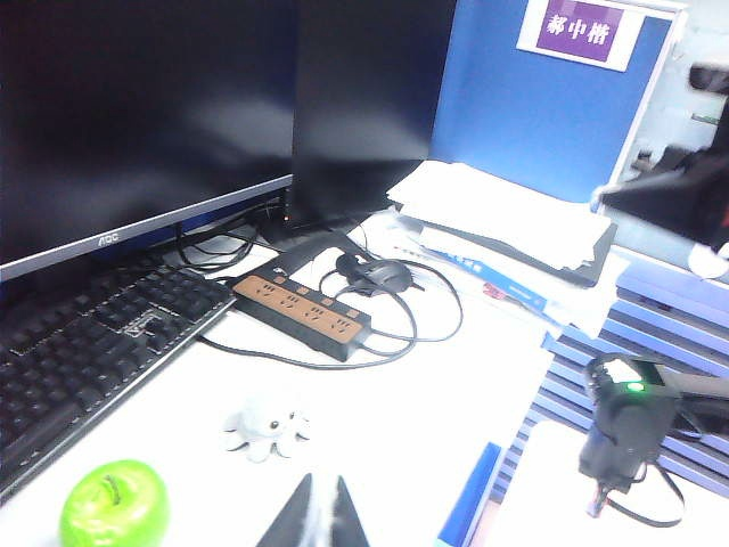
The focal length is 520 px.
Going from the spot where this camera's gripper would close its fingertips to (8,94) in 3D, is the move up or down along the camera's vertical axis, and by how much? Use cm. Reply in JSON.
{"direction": "up", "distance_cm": 19.1}

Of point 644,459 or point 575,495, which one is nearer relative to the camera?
point 644,459

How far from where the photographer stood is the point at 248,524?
464 millimetres

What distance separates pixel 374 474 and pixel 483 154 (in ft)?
2.352

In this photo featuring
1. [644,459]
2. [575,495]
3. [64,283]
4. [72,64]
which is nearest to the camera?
[72,64]

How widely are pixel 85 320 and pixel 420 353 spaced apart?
1.351 feet

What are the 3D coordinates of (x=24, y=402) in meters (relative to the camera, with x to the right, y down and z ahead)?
(-0.331, 0.121, 0.491)

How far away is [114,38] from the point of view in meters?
0.499

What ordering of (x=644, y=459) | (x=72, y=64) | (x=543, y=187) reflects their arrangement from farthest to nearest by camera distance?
(x=543, y=187), (x=644, y=459), (x=72, y=64)

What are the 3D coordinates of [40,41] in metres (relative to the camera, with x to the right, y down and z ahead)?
(-0.287, -0.201, 0.444)

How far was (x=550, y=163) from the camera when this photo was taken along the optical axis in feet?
3.246

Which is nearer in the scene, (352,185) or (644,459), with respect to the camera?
(644,459)

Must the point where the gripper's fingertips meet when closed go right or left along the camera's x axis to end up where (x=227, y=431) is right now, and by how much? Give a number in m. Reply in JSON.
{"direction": "left", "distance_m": 0.146}

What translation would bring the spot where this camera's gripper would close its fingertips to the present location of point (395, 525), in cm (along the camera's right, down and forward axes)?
(2.9, 19.7, 39.0)

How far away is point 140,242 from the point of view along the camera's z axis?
0.793 meters

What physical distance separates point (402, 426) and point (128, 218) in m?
0.391

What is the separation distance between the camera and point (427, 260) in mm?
903

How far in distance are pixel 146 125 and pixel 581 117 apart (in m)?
0.729

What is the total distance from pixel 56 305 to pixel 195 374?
0.182 meters

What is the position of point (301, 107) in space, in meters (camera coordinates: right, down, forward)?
(-0.108, -0.248, 0.770)

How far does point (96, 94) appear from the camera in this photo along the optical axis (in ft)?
1.659

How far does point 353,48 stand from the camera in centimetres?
78.2

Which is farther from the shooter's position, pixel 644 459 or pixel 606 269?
pixel 606 269

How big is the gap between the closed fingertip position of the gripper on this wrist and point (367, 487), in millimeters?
454

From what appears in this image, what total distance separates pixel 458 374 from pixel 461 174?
0.500 m

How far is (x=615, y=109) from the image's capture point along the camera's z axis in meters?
0.899

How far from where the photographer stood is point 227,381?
2.003 ft
